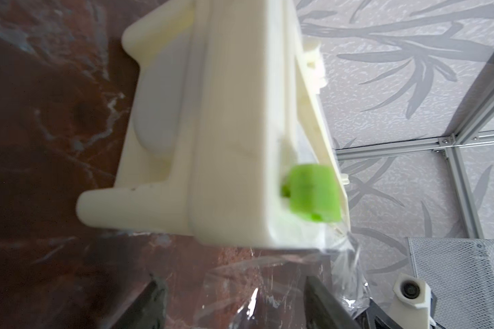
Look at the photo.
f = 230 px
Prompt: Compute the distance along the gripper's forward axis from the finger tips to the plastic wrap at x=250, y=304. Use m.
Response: 0.062 m

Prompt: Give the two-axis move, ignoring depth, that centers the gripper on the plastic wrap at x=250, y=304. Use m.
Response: right: 0.014 m, down: 0.109 m

